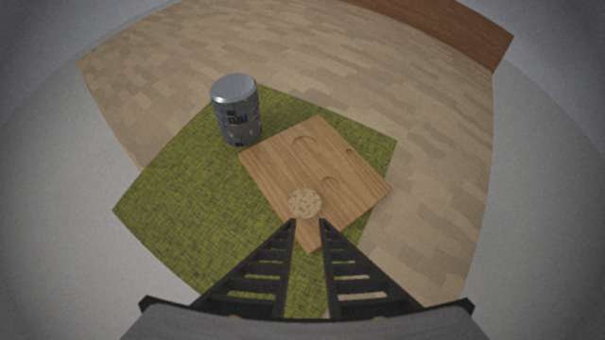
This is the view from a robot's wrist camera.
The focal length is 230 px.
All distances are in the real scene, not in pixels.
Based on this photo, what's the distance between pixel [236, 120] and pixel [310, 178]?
14.3 cm
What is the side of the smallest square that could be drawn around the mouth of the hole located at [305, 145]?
4.5 cm
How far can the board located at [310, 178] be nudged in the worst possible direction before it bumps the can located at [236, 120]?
1.2 cm
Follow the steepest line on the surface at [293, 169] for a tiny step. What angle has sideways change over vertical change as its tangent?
90 degrees
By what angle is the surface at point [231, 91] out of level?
0 degrees
